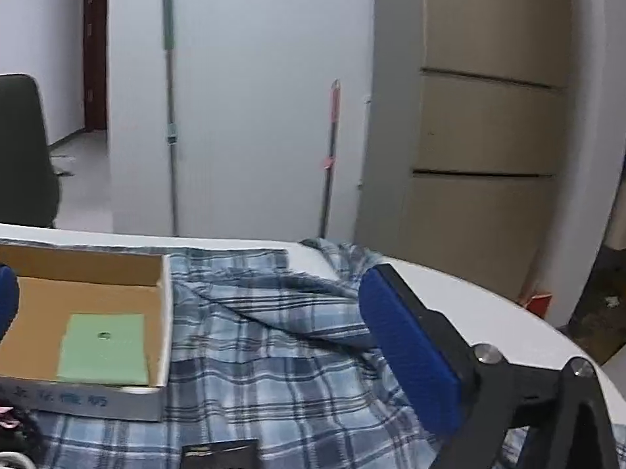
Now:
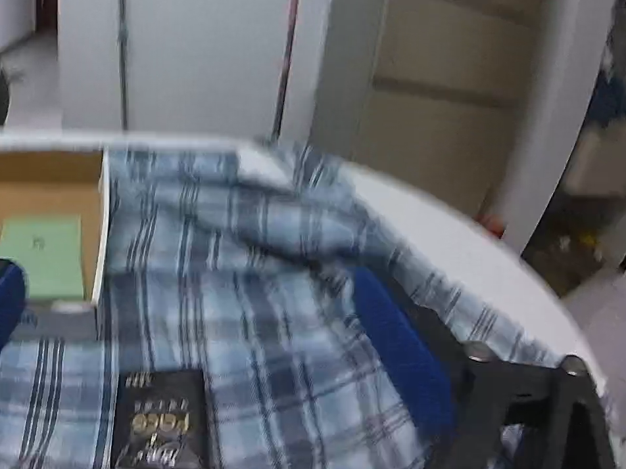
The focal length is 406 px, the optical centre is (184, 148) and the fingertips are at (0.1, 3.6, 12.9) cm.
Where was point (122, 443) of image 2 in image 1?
out of view
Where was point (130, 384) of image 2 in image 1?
[189, 454]
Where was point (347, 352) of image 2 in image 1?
[387, 425]
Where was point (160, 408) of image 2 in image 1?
out of view
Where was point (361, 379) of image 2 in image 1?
[400, 447]
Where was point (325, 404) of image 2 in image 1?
out of view
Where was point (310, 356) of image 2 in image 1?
[353, 430]
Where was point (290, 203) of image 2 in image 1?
[335, 297]
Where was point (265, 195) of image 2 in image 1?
[312, 290]
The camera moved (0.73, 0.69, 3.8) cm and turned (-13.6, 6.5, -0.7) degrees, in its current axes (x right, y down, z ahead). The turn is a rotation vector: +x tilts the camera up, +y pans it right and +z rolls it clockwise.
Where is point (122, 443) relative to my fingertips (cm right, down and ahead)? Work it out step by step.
In image 1: out of view, so can't triangulate
Depth ≈ 16.0 cm
Right of the camera ≈ -3.1 cm
Down from the camera ≈ 14.6 cm
From the fingertips = (right, down, depth) - fingertips = (-3.1, 14.6, 16.0) - (0.1, 3.6, 12.9) = (-3.2, 11.0, 3.1) cm
Is that point where the fingertips would close? no
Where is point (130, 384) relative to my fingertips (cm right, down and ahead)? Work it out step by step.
In image 1: (189, 454)
Lens distortion: too large to triangulate
Depth ≈ 19.2 cm
Right of the camera ≈ -3.0 cm
Down from the camera ≈ 12.9 cm
From the fingertips = (right, down, depth) - fingertips = (-3.0, 12.9, 19.2) - (0.1, 3.6, 12.9) = (-3.1, 9.3, 6.3) cm
Is that point where the fingertips would close? no
